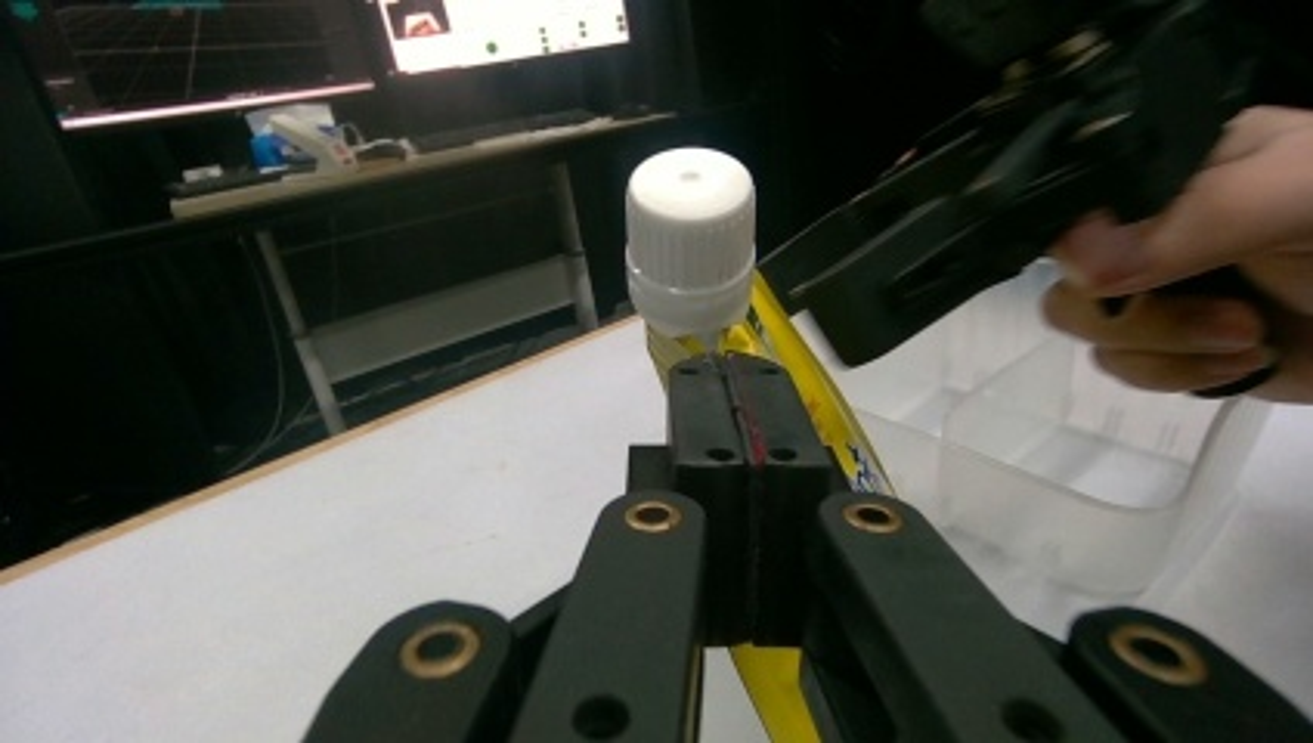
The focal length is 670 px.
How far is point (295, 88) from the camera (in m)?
1.38
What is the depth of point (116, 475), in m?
1.51
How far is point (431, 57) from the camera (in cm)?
141.6
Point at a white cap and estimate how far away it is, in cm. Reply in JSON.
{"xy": [692, 202], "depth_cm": 10.8}
